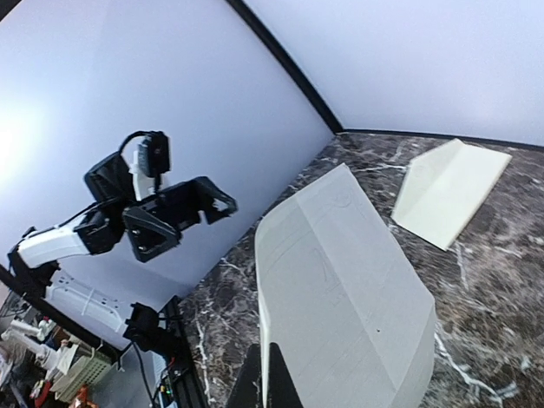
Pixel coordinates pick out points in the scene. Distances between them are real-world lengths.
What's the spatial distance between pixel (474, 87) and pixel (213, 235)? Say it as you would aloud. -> seventy-four centimetres
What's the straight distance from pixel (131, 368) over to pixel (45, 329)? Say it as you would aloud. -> sixty-seven centimetres
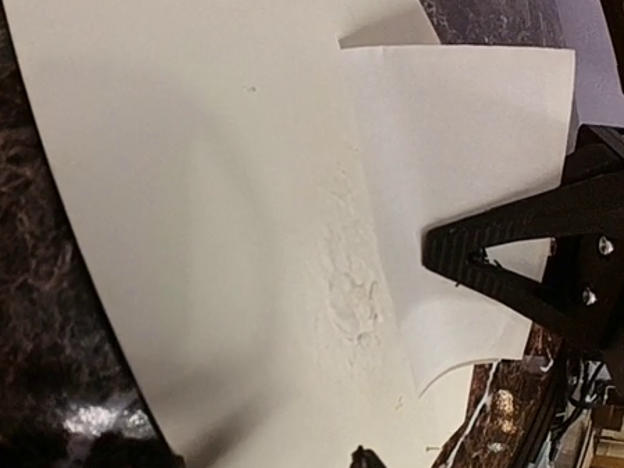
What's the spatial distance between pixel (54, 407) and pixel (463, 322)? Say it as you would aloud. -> fifteen centimetres
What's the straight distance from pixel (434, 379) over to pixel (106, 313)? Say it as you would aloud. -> fourteen centimetres
